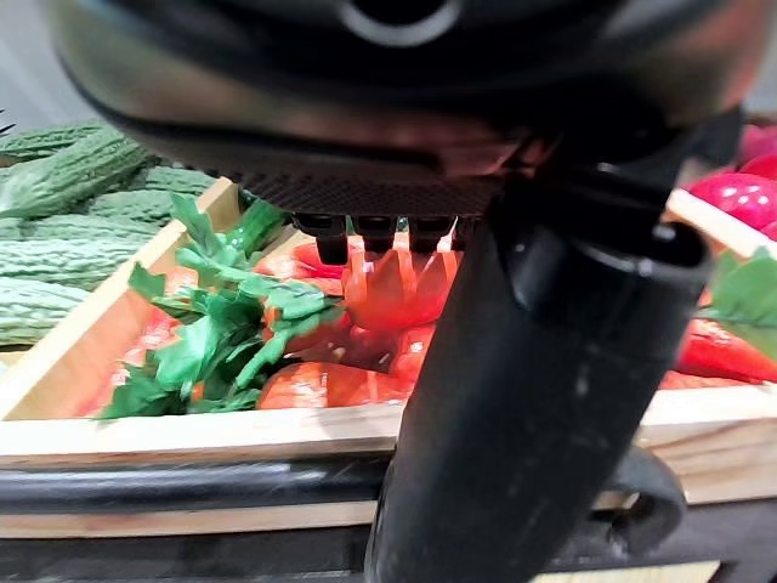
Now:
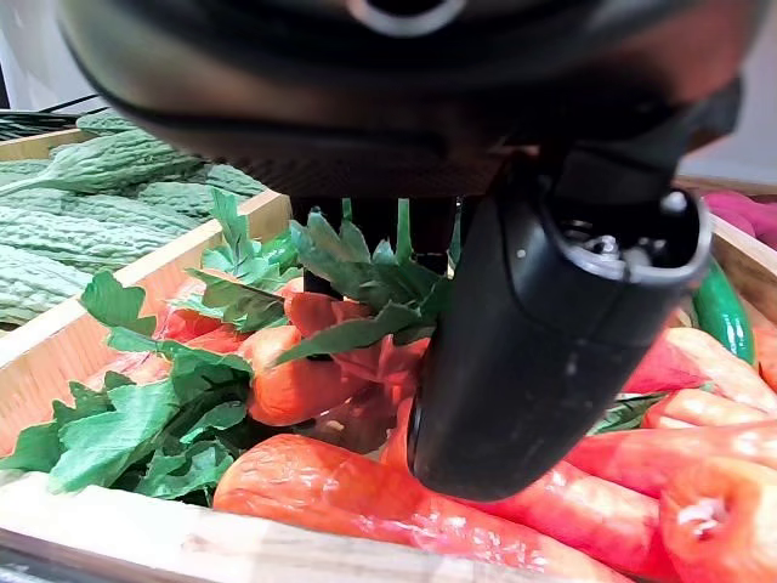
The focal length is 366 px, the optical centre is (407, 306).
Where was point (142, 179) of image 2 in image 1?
[89, 194]
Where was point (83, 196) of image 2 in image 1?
[39, 220]
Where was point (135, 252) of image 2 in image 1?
[109, 262]
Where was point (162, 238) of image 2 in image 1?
[129, 246]
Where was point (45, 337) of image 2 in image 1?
[80, 335]
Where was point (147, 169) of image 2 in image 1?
[92, 184]
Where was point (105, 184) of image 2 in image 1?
[58, 205]
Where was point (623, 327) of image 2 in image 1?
on the gripper
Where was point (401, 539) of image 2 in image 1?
hidden
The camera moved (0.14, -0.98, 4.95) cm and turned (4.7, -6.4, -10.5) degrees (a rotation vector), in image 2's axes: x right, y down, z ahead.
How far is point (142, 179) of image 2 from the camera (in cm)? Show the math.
In image 1: (89, 194)
Lens distortion: small
Corrected for the turn = (89, 194) rotated by (-4.7, 6.4, 10.5) degrees = (181, 187)
Shift in x = 181 - 142 = 39 px
Pixels from centre = 181 - 407 = -226 px
Depth = (focal length * move right - pixels from centre * move ahead) / shift = (366 * 0.14 - (-226) * 4.95) / 39 = (51.24 - (-1118.7)) / 39 = 1169.94 / 39 = 30.0 cm
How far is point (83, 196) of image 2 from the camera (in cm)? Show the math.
In image 1: (39, 220)
Lens distortion: small
Corrected for the turn = (39, 220) rotated by (-4.7, 6.4, 10.5) degrees = (135, 203)
Shift in x = 135 - 83 = 52 px
Pixels from centre = 135 - 407 = -272 px
Depth = (focal length * move right - pixels from centre * move ahead) / shift = (366 * 0.14 - (-272) * 4.95) / 52 = (51.24 - (-1346.4)) / 52 = 1397.64 / 52 = 26.9 cm
